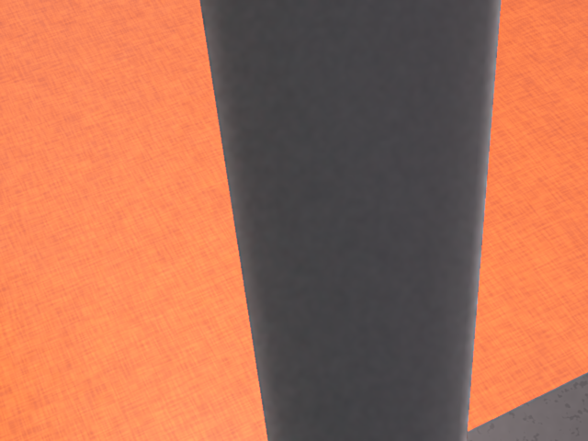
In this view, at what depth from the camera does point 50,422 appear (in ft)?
5.094

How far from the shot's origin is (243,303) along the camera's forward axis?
1.694m

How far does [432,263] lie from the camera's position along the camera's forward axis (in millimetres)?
288

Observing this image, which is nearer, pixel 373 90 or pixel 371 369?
pixel 373 90

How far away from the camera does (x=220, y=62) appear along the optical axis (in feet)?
0.854

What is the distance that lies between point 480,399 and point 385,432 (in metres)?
1.287

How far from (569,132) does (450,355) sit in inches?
67.44

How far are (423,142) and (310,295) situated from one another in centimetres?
6.4

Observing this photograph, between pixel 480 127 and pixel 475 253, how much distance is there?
0.055m

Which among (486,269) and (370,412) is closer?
(370,412)

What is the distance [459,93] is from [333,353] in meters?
0.099

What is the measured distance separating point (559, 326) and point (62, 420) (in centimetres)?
84.8

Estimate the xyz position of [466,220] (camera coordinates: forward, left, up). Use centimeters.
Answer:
(29.0, -5.2, 0.0)

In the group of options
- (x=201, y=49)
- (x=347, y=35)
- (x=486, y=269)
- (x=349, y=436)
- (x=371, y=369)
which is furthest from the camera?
(x=201, y=49)

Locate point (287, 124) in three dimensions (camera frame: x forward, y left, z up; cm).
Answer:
(25.3, 0.2, 2.5)

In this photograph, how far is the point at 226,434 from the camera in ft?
5.046

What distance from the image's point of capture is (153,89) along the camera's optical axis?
2.034 metres

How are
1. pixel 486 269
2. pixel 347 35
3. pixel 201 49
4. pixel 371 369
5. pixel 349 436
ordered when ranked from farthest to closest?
1. pixel 201 49
2. pixel 486 269
3. pixel 349 436
4. pixel 371 369
5. pixel 347 35

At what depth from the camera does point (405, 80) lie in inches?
9.49

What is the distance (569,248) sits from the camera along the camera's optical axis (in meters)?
1.767

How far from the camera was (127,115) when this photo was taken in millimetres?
1986

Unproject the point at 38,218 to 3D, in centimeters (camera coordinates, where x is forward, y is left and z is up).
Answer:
(181.7, 48.1, 0.4)
